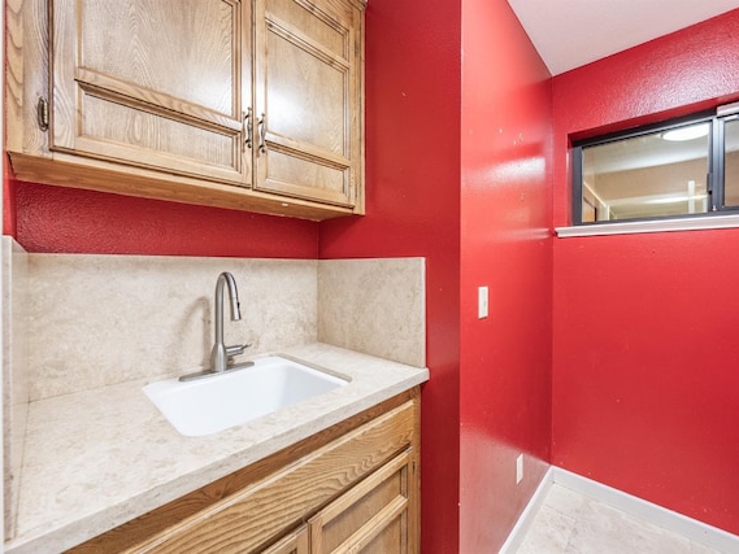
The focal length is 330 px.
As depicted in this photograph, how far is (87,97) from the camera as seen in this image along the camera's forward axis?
2.39 ft

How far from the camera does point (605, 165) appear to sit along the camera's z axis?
72.9 inches

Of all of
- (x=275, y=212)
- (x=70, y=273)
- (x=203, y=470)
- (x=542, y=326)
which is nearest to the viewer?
(x=203, y=470)

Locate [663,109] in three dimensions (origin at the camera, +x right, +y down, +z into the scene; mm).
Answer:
(1370, -782, 1524)

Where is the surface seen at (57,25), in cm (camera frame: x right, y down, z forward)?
(-66, -53, 69)

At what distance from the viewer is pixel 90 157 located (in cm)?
74

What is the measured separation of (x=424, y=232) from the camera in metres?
1.16

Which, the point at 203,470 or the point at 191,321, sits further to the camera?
the point at 191,321

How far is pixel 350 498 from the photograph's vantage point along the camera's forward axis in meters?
0.87

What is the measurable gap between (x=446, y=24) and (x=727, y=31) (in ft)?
4.26

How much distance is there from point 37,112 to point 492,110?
1319 millimetres

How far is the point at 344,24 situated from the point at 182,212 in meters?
0.94

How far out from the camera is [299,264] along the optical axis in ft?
4.90

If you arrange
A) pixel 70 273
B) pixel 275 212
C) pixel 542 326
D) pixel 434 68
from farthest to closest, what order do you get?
pixel 542 326
pixel 275 212
pixel 434 68
pixel 70 273

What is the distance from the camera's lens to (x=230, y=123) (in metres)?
0.95

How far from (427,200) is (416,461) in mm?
906

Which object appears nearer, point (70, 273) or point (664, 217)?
point (70, 273)

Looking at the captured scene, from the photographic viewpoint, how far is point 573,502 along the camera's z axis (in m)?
1.68

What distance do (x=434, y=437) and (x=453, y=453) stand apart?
0.08 m

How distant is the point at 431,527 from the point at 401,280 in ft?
2.84

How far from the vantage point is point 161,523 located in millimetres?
549

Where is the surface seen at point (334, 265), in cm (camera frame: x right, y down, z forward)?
(-16, -5, 148)

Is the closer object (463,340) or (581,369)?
(463,340)
